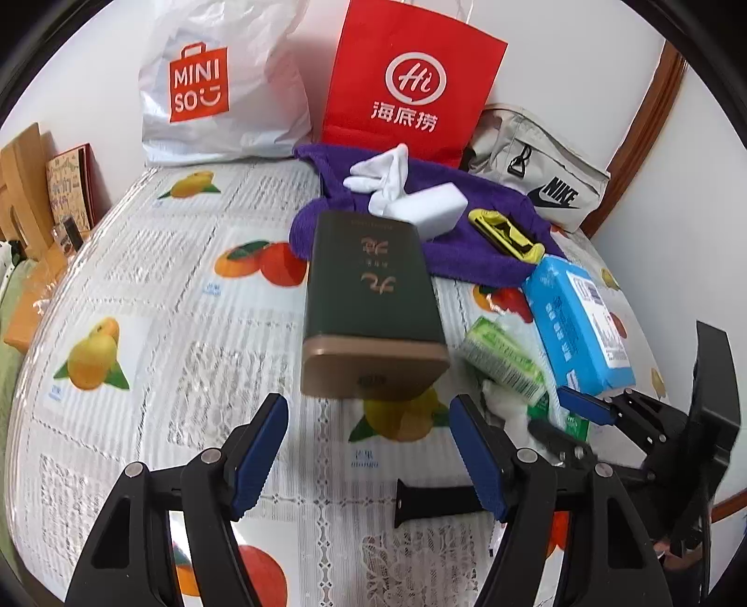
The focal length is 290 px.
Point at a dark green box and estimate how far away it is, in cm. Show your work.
Location: (369, 294)
Edge pixels: (305, 303), (438, 309)
Apparent size = sqrt((438 - 305)^2 + (309 - 303)^2) = 133 px
True size ≈ 7.7 cm
Depth = focal length * true size / apparent size = 290 * 7.7 / 133 = 16.8 cm
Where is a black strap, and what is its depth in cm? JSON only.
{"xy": [434, 507], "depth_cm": 15.6}
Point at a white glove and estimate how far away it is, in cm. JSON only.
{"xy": [383, 178], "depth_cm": 29.9}
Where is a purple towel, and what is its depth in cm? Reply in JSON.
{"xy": [472, 252], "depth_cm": 25.7}
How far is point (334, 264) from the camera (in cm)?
16.8
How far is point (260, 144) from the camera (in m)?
0.30
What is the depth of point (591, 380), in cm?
19.6
